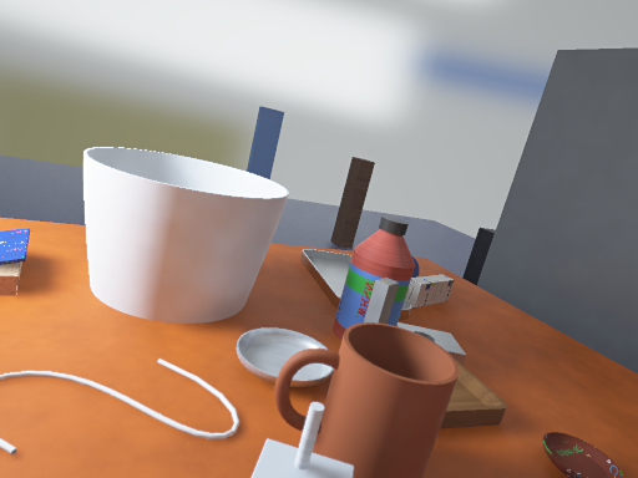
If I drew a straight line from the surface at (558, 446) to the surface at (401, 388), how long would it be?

23 centimetres

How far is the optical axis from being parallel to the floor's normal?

76 degrees

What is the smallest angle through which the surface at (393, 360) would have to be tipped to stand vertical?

0 degrees

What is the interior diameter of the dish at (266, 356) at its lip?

9 centimetres

